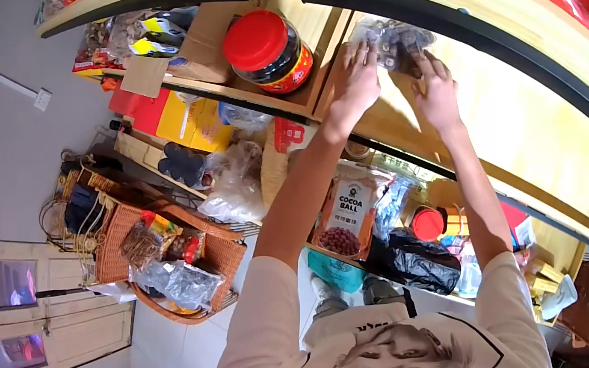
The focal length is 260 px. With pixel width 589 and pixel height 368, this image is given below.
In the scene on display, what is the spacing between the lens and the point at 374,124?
0.530m

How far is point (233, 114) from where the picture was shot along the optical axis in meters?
0.867

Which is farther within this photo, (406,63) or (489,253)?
(406,63)

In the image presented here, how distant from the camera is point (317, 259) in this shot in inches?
55.96

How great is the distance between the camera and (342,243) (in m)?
0.806

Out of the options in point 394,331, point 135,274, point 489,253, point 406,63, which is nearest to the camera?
point 489,253

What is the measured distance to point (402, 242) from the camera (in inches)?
32.51

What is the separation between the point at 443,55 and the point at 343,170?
0.480 metres

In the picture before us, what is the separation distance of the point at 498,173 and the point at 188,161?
95.8 cm

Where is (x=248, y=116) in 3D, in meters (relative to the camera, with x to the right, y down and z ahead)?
(-0.158, -0.227, 0.863)

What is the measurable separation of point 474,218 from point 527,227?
67.5cm

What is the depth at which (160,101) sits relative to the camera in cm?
83.8

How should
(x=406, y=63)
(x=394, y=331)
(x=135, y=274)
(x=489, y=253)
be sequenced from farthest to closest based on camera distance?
1. (x=135, y=274)
2. (x=406, y=63)
3. (x=394, y=331)
4. (x=489, y=253)

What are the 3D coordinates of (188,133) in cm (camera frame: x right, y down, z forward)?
(-33.9, -16.0, 77.8)

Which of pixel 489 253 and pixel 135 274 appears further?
pixel 135 274

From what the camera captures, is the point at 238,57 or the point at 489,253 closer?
the point at 489,253

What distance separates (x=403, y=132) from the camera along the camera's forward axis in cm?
50.2

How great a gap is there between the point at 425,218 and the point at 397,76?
0.417 metres

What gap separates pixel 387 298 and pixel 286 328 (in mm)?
598

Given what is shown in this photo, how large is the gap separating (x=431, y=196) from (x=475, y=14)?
0.771m

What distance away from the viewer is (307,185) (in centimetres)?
36.2

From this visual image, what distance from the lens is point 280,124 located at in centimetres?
85.0

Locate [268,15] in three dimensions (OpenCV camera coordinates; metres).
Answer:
(-0.056, -0.301, 0.399)
